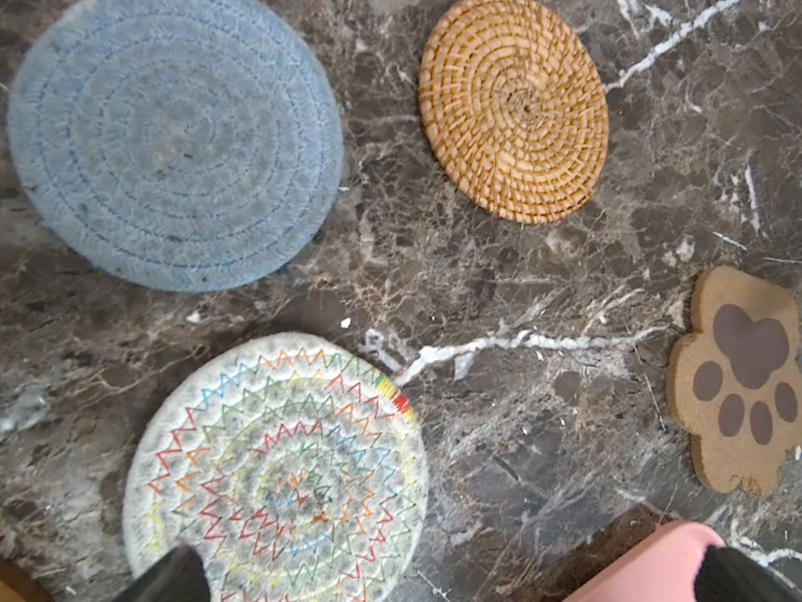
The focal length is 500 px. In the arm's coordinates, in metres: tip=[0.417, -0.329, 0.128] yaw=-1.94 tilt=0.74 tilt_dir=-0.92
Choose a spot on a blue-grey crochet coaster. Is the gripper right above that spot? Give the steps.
Blue-grey crochet coaster: at (174, 134)
Where the gripper would land: (336, 474)
Gap right in the picture ≈ -0.060 m
Gap up in the picture ≈ 0.114 m
Picture right, in the arm's axes = (cos(yaw), sin(yaw)) = (cos(-1.94), sin(-1.94)) = (-0.361, -0.933)
Picture up, in the arm's axes = (-sin(yaw), cos(yaw)) = (0.933, -0.361)
Move = gap right × picture right + gap up × picture up = -0.060 × (-0.361, -0.933) + 0.114 × (0.933, -0.361) = (0.128, 0.015) m
Target = tip + move = (0.417, -0.329) + (0.128, 0.015) = (0.545, -0.314) m
Length of the move = √(0.128² + 0.015²) = 0.129 m
Lined up (within 0.02 m)? 0.129 ≥ 0.02, so no
